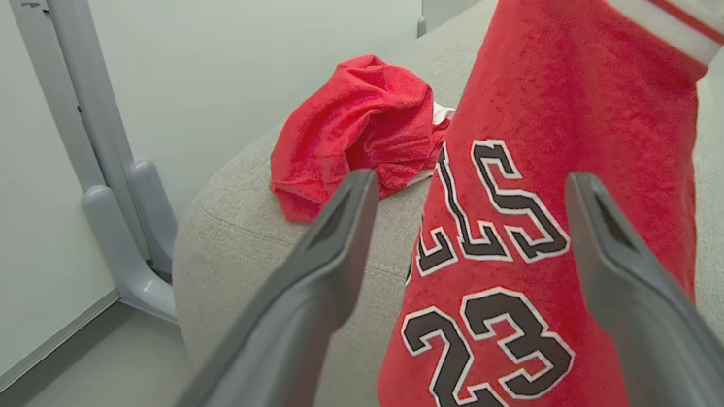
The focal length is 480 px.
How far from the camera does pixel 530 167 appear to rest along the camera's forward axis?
0.19 metres

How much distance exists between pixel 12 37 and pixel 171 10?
206 millimetres

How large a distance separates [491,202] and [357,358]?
248 mm

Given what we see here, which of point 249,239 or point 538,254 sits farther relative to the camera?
point 249,239

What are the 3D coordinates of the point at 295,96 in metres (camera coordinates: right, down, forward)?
(-0.131, -0.221, 0.997)

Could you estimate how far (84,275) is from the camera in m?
0.71

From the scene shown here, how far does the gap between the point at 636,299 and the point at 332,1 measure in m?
1.05

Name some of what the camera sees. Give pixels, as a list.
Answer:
- lettering [495, 352]

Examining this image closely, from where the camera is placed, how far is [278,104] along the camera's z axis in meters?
0.96

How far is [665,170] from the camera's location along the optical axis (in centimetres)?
16.1

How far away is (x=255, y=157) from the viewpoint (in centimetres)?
52.4

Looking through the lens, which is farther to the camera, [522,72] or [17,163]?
[17,163]

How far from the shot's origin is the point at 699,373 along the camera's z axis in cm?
5.7

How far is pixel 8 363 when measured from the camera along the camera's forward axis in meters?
0.65

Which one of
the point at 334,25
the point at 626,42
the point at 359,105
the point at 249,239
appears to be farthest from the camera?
the point at 334,25

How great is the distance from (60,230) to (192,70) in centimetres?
28.1

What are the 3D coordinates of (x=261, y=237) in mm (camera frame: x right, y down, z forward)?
(-85, 29, 449)

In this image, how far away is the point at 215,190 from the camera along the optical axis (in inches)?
19.80
